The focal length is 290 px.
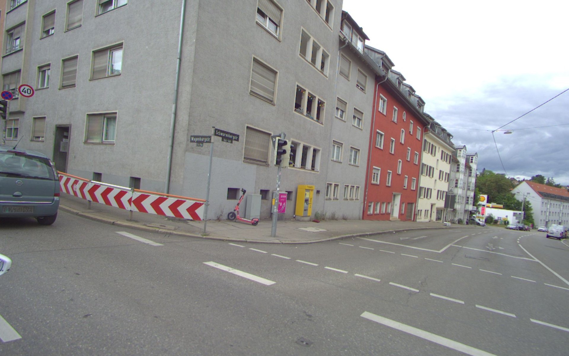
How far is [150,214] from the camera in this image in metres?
8.19

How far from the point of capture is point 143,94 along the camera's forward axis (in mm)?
10770

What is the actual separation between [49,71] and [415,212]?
37175 mm

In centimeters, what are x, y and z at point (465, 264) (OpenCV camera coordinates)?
(566, 238, 921)

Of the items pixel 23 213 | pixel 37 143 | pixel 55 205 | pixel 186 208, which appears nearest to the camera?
pixel 23 213

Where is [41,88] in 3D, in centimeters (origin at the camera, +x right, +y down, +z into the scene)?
(-1351, -520, 1619)

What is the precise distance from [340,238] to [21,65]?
65.8ft

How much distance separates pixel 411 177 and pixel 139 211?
105 ft

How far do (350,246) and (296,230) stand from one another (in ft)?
7.97

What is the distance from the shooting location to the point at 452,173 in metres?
51.1

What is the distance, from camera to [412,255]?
9.57 meters

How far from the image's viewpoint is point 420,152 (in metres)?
36.8

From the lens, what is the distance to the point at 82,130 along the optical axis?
13122 mm

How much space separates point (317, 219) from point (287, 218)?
3044 mm

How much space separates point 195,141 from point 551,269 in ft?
43.8

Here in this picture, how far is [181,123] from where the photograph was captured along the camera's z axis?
9634 mm

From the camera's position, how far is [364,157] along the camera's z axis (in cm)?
2290

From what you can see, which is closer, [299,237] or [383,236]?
[299,237]

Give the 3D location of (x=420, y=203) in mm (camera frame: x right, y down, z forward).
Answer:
(17887, 2208, 38694)

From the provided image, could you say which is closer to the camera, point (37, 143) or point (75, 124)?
point (75, 124)

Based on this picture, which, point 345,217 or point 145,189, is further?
point 345,217

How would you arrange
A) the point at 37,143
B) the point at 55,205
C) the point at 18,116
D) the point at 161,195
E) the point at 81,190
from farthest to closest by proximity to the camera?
the point at 18,116 → the point at 37,143 → the point at 161,195 → the point at 81,190 → the point at 55,205

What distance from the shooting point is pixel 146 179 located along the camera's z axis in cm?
1050
